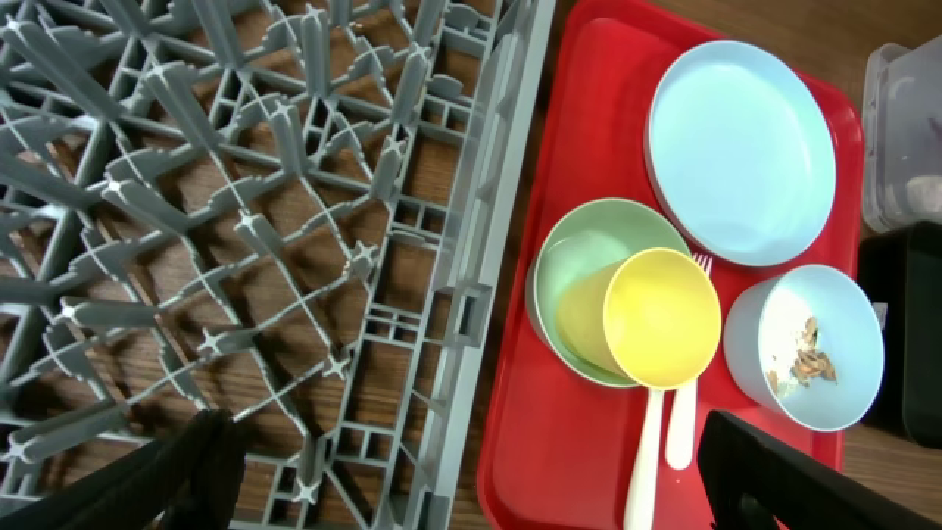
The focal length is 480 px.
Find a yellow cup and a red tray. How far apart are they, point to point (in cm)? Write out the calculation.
Yellow cup: pixel (639, 317), depth ≈ 32.1 cm
Red tray: pixel (564, 421), depth ≈ 33.2 cm
Difference in the image plane ≈ 8.8 cm
Depth difference = 33.2 - 32.1 = 1.1 cm
Total distance = sqrt(difference in the image plane^2 + depth difference^2) = sqrt(8.8^2 + 1.1^2) = 8.9 cm
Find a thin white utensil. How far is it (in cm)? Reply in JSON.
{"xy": [682, 427], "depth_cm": 34.7}
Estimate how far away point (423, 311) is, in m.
0.303
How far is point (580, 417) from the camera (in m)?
0.336
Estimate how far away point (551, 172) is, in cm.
35.0
